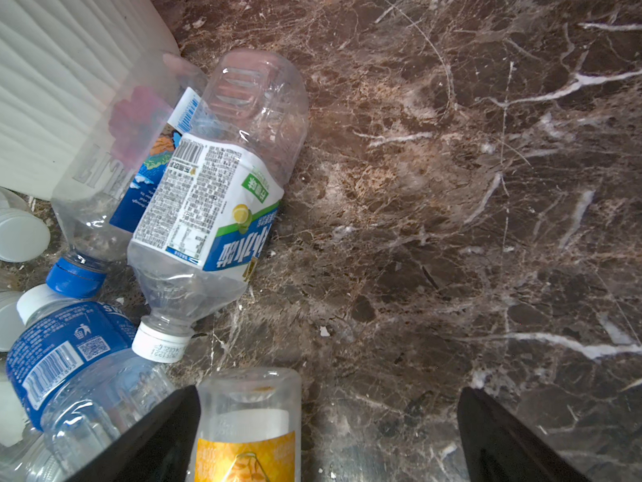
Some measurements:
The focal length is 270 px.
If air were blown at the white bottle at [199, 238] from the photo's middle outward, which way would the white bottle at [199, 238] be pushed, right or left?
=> left
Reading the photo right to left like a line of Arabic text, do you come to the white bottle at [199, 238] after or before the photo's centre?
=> after
